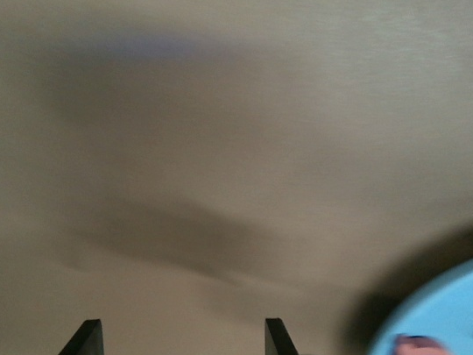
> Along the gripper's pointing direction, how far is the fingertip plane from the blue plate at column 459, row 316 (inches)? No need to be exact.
About 1 in.
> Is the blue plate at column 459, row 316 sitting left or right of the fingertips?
Right, judging by the image.
